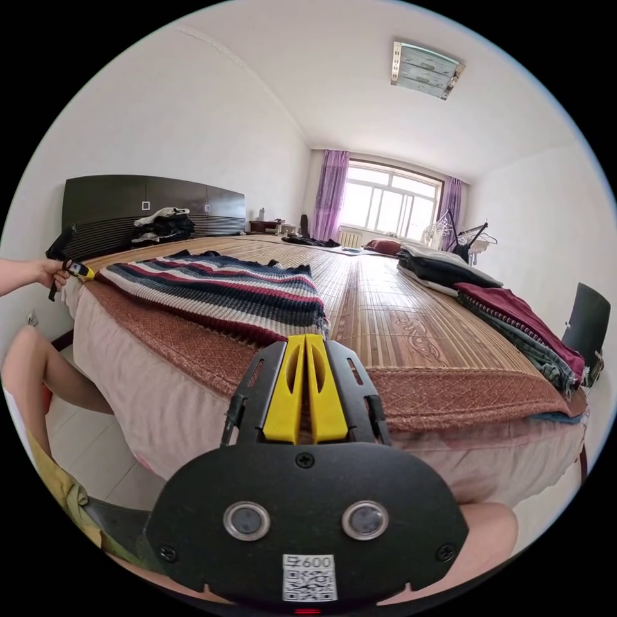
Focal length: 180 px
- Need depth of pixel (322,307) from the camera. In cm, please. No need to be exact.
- roughly 35 cm
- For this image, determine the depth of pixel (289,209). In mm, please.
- roughly 4391 mm
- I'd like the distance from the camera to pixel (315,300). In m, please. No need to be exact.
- roughly 0.36 m
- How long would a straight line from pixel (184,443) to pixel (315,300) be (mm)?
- roughly 312 mm
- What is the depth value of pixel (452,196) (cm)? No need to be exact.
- roughly 345 cm
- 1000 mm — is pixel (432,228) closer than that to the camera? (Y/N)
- N
